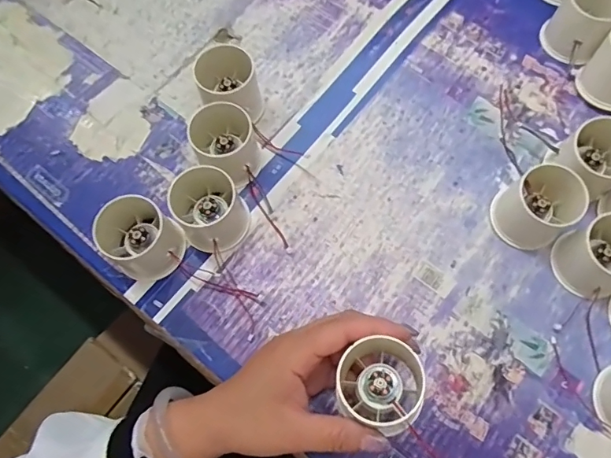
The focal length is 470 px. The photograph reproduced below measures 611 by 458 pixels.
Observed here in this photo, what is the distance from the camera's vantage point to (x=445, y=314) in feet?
1.195

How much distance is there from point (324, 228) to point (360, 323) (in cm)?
11.9

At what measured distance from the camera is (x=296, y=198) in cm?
40.2

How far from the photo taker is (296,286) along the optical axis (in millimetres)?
373

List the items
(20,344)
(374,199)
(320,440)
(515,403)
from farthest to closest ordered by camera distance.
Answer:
(20,344) > (374,199) > (515,403) > (320,440)

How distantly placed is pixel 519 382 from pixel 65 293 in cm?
113.5

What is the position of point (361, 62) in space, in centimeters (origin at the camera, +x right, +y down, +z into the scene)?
(5.3, -15.6, 44.2)

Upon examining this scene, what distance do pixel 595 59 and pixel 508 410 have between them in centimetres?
30.7

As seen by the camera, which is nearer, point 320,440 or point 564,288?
point 320,440

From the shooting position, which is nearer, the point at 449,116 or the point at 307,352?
the point at 307,352

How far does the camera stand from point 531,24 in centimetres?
45.1

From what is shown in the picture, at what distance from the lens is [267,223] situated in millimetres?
392

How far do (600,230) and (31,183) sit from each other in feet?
1.551

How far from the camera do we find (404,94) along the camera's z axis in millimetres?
430

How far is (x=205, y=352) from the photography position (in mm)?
358

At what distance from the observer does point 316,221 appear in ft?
1.291

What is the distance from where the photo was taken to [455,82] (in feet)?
1.408

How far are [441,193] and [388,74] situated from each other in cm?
12.6

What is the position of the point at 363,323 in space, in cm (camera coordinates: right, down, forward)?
(3.7, 6.0, 29.0)

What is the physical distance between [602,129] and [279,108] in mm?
274

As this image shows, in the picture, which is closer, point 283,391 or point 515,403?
point 283,391

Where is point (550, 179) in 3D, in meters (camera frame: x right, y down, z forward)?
(0.198, -0.040, 0.373)

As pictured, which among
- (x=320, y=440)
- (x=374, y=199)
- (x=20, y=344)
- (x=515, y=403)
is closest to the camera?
(x=320, y=440)
